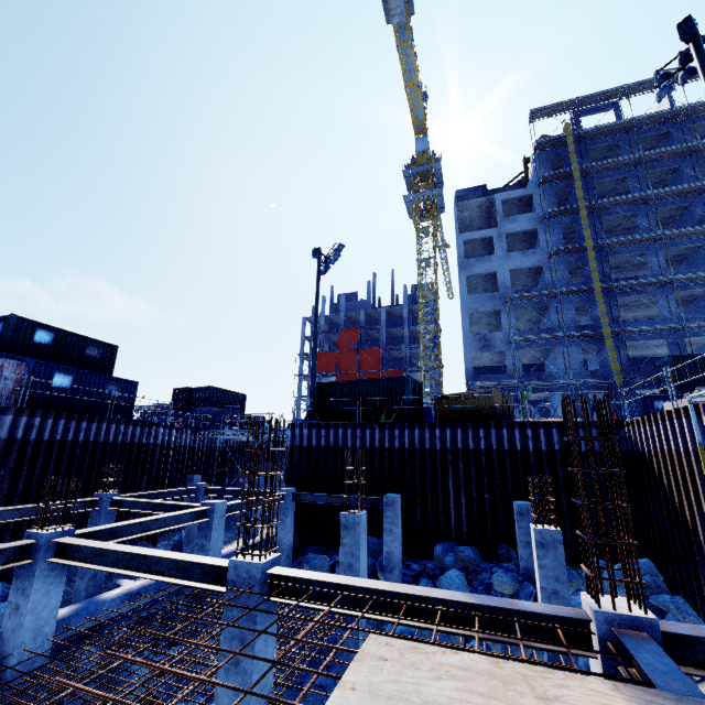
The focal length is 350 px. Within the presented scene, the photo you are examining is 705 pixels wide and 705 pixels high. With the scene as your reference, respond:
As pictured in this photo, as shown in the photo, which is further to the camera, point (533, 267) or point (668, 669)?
point (533, 267)

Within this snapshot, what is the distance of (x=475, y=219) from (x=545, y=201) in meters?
7.46

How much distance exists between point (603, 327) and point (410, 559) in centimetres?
2370

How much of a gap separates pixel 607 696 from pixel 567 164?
1693 inches

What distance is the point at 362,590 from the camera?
16.8 feet

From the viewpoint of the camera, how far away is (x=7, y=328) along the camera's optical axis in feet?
61.2

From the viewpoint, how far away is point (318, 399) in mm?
21516

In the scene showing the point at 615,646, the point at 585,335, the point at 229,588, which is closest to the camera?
the point at 615,646

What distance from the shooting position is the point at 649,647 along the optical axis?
355cm

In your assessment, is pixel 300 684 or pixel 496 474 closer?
pixel 300 684

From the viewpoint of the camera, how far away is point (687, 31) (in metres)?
10.5

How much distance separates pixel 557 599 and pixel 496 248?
107 feet

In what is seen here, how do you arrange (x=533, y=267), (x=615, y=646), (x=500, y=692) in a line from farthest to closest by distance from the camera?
(x=533, y=267) → (x=615, y=646) → (x=500, y=692)

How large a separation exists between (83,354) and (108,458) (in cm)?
786

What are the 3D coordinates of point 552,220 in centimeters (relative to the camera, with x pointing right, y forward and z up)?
(1916, 3378, 1262)

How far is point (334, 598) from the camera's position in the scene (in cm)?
521

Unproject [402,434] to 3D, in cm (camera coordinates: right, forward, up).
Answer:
(251, 1764, -411)

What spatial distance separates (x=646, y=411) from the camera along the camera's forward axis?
23.0 metres

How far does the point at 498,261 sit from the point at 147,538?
3544 cm

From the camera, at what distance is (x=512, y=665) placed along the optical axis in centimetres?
311

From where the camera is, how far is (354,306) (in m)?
70.6

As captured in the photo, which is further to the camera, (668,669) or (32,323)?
(32,323)

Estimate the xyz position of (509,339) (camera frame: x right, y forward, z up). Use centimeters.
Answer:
(1433, 3219, 116)
